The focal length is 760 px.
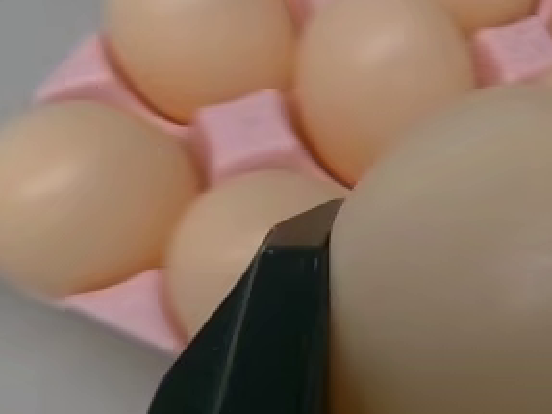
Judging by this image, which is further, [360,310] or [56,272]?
[56,272]

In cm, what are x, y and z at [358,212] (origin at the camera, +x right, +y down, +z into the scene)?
(0.9, 0.1, 7.9)

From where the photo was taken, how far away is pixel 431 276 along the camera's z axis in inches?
2.74

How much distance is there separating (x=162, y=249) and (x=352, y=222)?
0.227 ft

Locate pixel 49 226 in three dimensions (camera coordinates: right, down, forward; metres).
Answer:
(-0.038, 0.003, 0.137)

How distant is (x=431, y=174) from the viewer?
74 mm

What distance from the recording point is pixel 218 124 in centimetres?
15.7

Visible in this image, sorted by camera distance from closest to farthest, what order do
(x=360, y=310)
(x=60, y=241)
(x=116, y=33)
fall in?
(x=360, y=310)
(x=60, y=241)
(x=116, y=33)

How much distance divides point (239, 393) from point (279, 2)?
0.409 feet

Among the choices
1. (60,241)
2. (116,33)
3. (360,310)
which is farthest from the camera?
(116,33)

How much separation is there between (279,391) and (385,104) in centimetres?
9.1

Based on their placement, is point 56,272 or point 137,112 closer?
point 56,272

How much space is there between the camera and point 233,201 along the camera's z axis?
0.131 metres

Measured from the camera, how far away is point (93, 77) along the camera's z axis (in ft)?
0.547

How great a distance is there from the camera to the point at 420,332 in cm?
6.9

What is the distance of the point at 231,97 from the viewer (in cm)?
16.3

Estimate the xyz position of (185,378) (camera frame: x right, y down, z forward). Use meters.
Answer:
(-0.008, 0.015, 0.070)

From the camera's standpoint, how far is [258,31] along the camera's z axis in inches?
6.43

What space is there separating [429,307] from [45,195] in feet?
0.284

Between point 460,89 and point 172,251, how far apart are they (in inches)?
2.59

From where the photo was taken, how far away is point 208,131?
15.6cm

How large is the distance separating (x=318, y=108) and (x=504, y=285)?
8.9 cm
